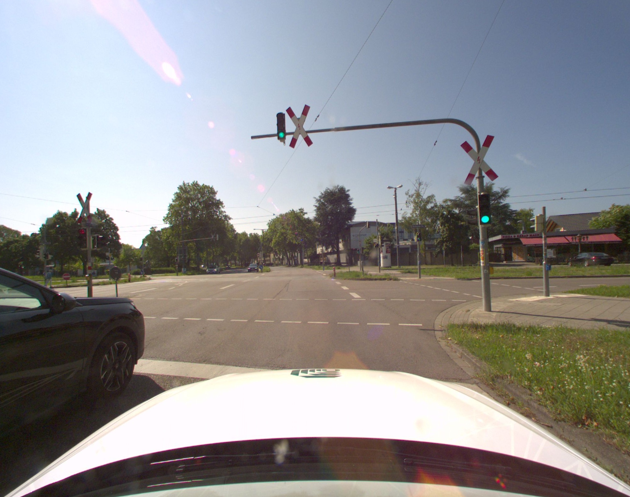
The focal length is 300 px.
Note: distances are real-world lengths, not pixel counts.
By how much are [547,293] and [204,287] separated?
17064mm

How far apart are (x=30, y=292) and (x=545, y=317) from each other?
30.4ft

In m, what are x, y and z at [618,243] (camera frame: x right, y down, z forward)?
(36.98, -0.55, 37.11)

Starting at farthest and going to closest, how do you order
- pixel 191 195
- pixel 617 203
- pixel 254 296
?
pixel 191 195
pixel 617 203
pixel 254 296

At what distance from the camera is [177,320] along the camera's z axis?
7.73m

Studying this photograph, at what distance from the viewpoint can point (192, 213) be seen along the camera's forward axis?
190ft

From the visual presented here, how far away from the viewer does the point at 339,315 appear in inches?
318

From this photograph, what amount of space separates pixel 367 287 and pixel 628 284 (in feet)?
36.7

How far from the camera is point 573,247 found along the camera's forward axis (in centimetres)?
3952

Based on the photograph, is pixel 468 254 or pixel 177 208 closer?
pixel 468 254

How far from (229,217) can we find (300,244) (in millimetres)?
17775

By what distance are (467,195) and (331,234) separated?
106ft

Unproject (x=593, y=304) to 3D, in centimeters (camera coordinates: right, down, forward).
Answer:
(802, 161, 875)

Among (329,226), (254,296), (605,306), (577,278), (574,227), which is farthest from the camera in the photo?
(329,226)

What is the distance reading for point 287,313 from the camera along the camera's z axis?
27.9 feet

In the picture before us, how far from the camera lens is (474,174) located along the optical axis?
331 inches

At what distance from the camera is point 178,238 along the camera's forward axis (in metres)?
58.3

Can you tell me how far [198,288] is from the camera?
1775 centimetres

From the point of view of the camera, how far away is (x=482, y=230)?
64.5m

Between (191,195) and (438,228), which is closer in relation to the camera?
(438,228)

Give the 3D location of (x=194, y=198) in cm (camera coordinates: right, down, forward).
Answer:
(-2408, -987, 5975)

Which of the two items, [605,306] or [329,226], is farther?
[329,226]

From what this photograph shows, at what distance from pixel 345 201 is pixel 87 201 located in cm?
5738
